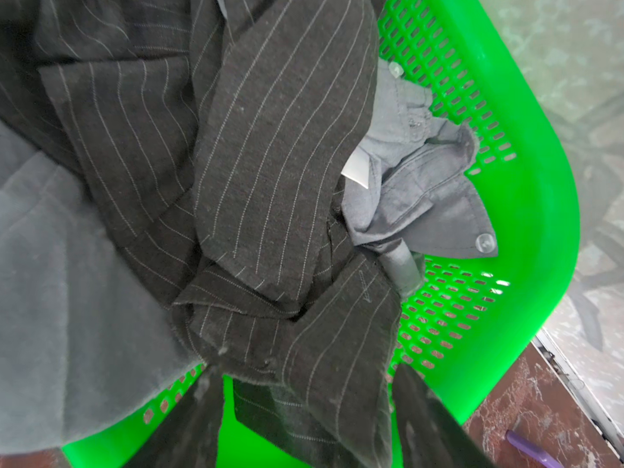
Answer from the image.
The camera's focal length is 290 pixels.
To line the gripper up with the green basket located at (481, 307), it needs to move 10.0 cm right.
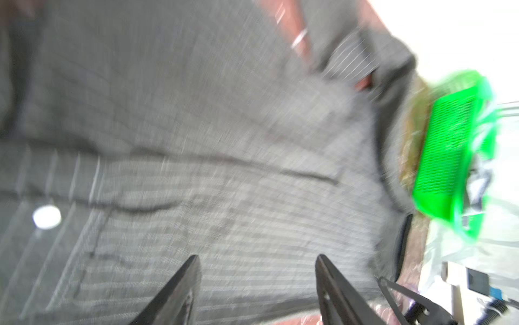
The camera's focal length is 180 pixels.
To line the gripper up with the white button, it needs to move 14.1 cm left.
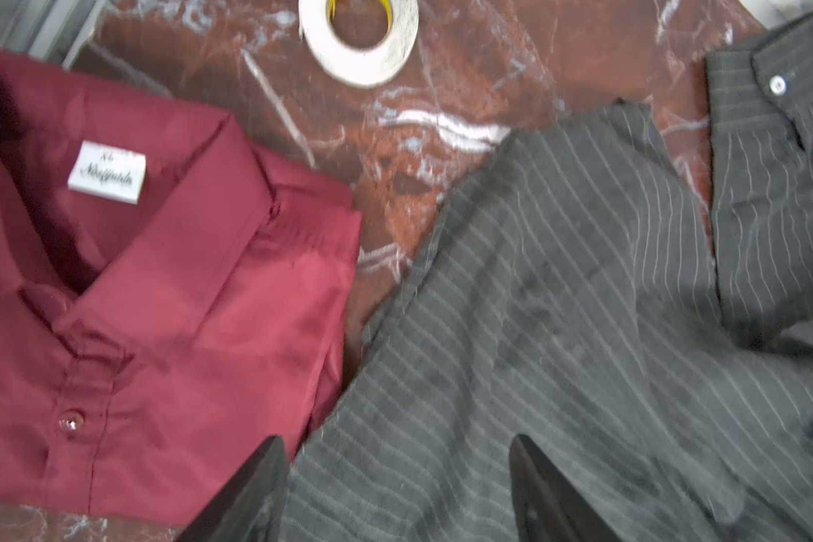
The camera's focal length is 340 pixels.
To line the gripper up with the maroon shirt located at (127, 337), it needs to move 14.5 cm left.
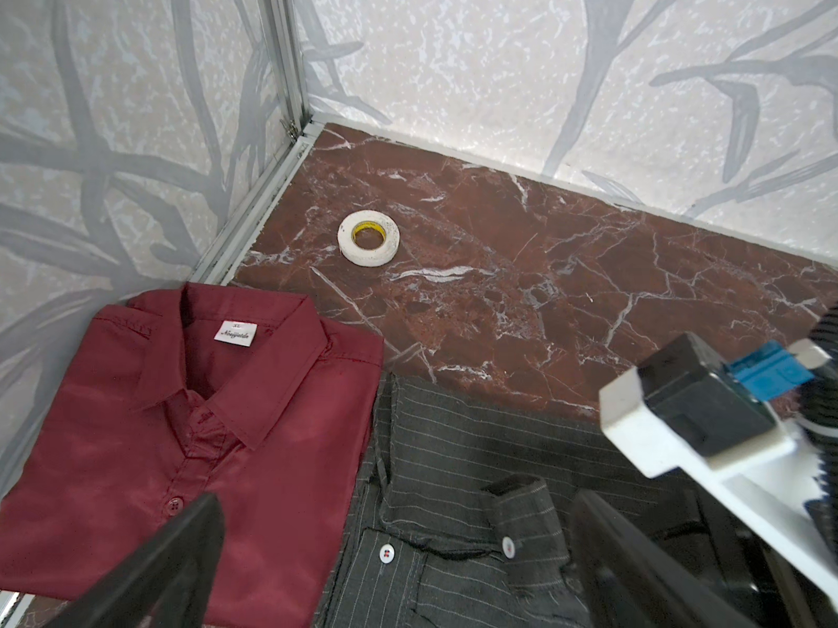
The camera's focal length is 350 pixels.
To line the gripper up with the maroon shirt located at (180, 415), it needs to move 18.4 cm left.
